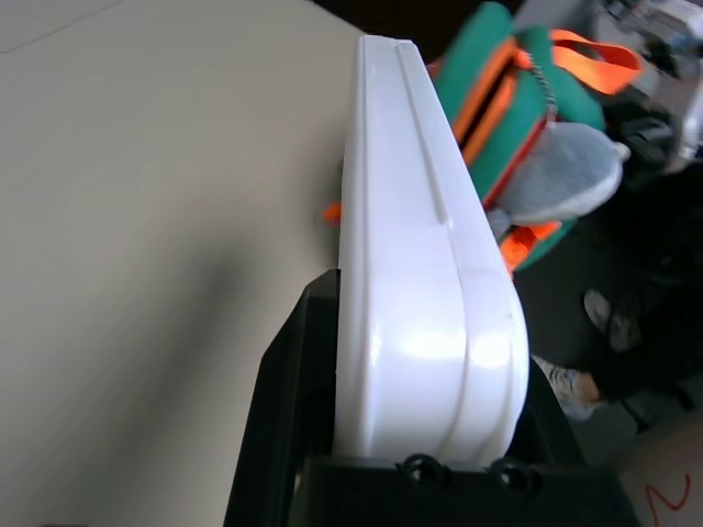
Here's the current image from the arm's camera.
**Estimate the camera's range to point (500,342).**
About 7.2 cm

**What is the depth value of point (501,446)?**
About 7.5 cm

**If I'm looking through this camera, how far away is point (538,477)?**
About 6.3 cm

**How far does point (519,378) lie from the point of view of this shot?**
About 7.2 cm

**distance camera point (464,343)**
About 7.1 cm

**What distance separates point (491,363) from the camera?**
About 7.1 cm

